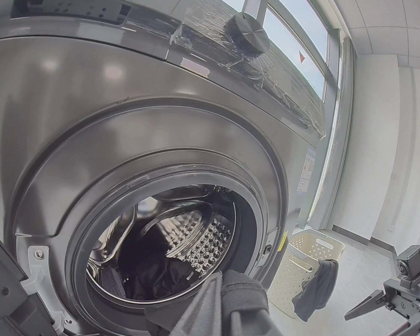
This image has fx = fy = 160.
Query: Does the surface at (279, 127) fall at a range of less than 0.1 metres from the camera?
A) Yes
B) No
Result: B)
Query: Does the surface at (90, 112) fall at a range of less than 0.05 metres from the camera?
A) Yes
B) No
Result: B)
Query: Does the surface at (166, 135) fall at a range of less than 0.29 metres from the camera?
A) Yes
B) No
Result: A)
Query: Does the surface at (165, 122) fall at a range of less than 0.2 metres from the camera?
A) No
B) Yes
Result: B)
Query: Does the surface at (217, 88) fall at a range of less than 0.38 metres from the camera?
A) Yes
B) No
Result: A)
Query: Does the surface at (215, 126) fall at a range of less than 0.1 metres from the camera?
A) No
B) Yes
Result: A)
